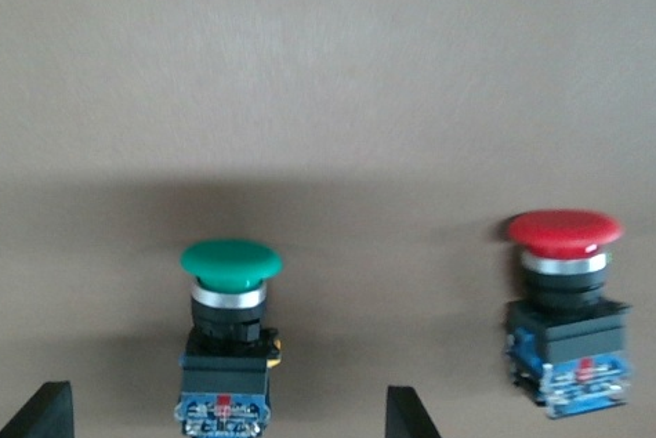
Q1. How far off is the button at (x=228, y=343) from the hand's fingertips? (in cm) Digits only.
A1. 4.4

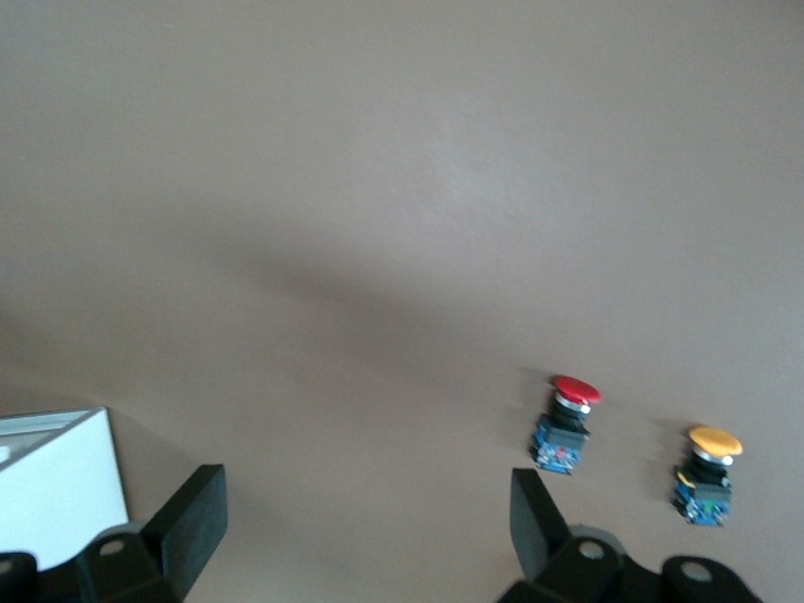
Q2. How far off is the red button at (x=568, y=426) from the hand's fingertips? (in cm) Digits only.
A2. 29.4

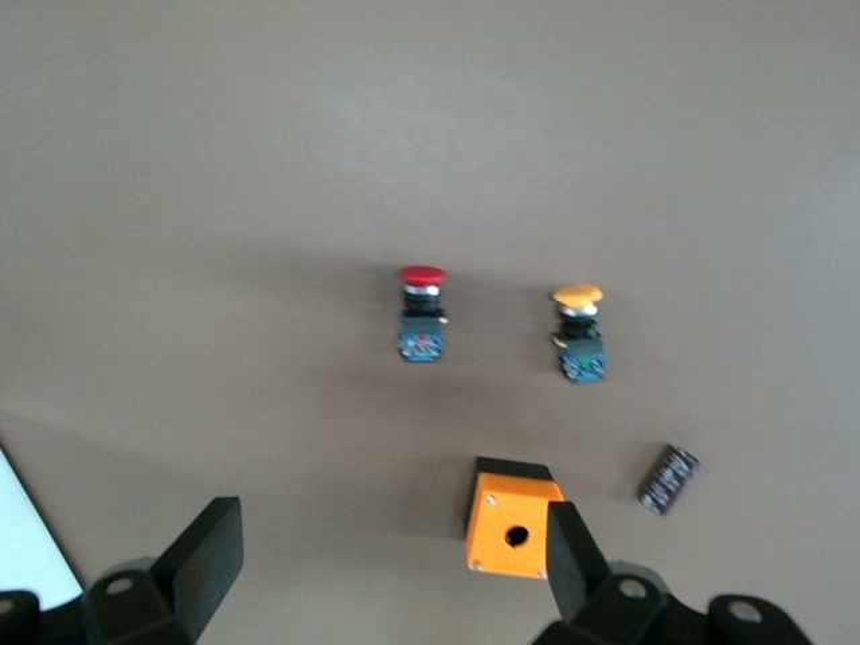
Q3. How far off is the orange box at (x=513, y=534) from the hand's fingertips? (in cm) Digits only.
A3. 32.6

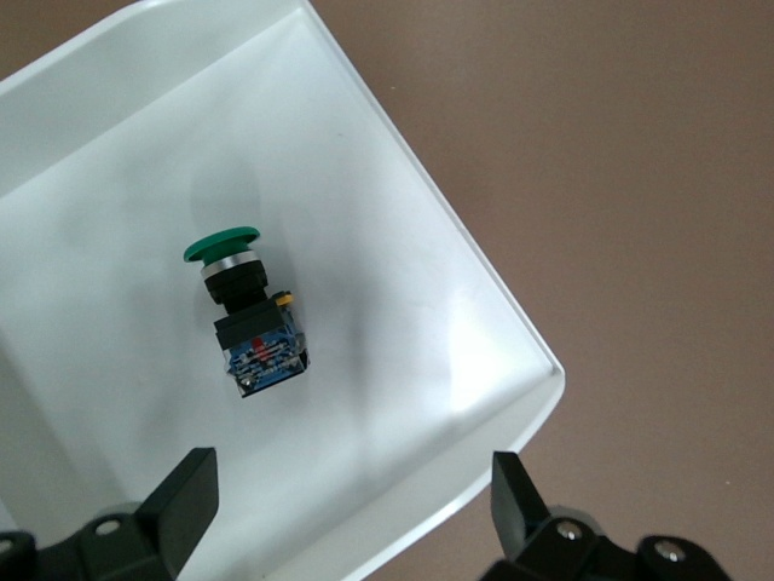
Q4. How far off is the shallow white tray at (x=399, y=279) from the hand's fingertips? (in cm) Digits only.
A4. 11.9

